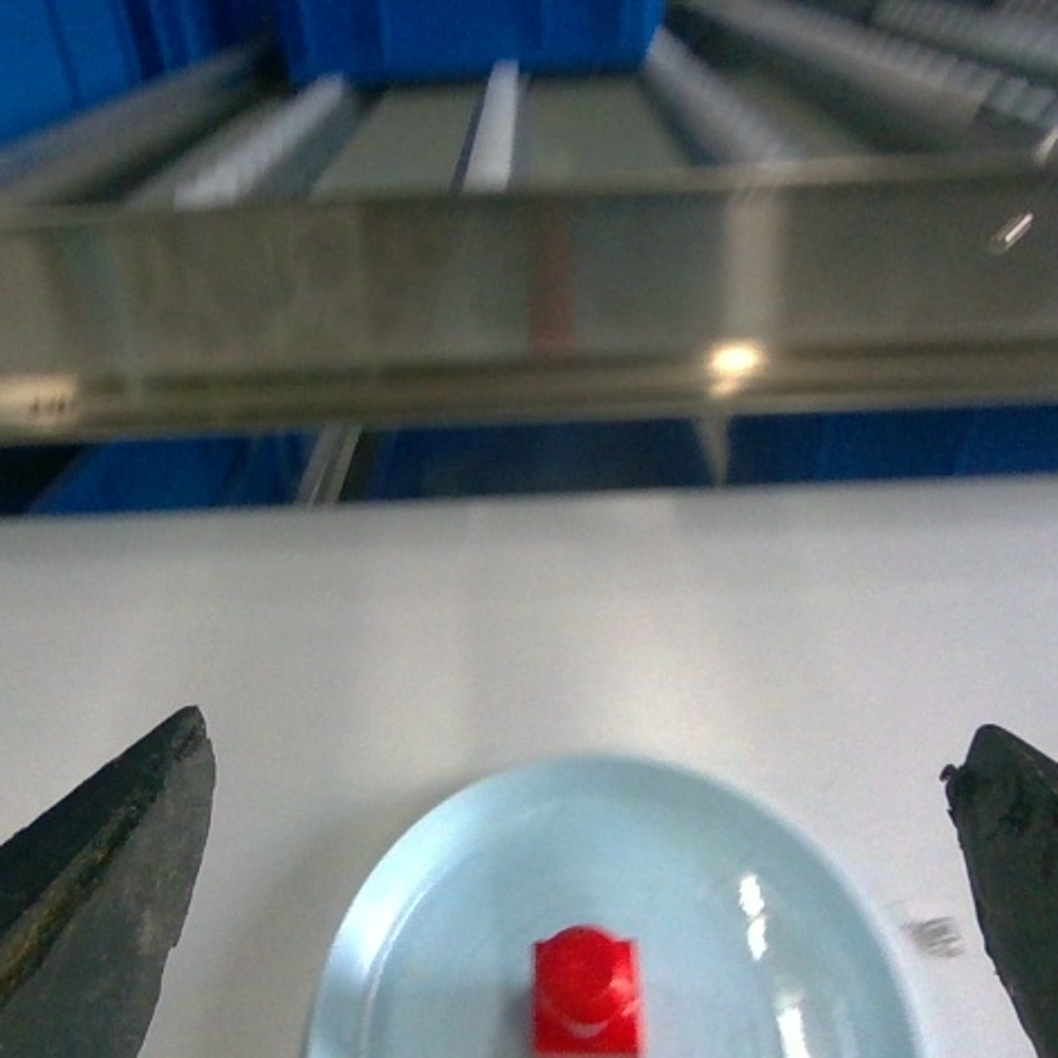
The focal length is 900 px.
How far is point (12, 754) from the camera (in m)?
0.383
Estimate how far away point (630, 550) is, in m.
0.467
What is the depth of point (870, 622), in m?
0.424
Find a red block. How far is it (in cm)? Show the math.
Location: (586, 989)
Opposite edges: (532, 991), (639, 991)
Span in the image = 639 - 532 = 107 px
Actual span ≈ 3.2 cm
Depth = focal length · actual span / span in the image = 900 · 3.2 / 107 = 26.9 cm
